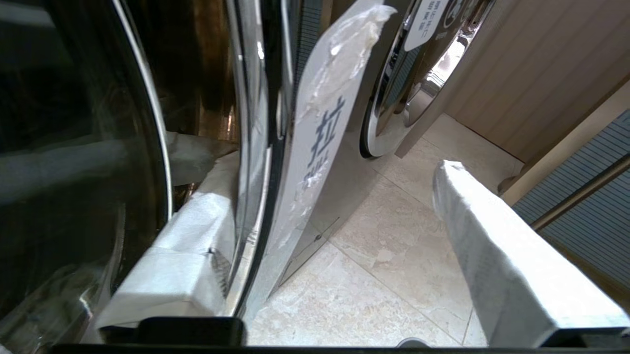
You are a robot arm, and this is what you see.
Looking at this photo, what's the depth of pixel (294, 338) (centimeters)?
63.9cm
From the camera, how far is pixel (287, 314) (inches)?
26.3in
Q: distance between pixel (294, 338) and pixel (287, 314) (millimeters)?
48mm
